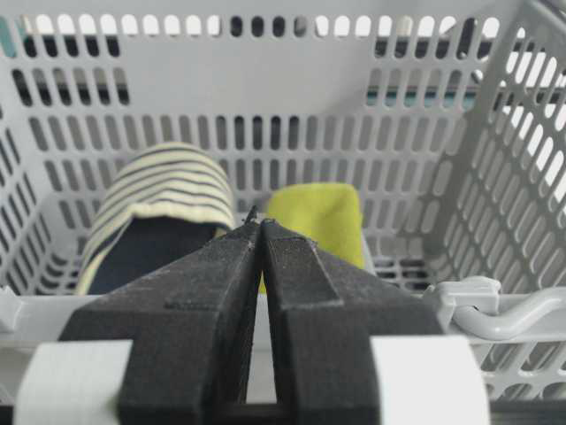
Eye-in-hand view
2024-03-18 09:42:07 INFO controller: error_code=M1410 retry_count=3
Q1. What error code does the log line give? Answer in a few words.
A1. The error code is M1410.

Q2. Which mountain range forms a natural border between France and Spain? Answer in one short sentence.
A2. The Pyrenees form a natural border between France and Spain.

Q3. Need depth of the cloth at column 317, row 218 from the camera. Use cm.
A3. 43.3

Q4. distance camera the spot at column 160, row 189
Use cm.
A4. 41.3

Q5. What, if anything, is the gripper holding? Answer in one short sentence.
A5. The gripper is not holding anything.

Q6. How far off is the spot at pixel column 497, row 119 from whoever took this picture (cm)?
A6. 43.1

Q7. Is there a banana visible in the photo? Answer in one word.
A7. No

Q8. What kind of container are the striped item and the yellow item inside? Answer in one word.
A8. Basket

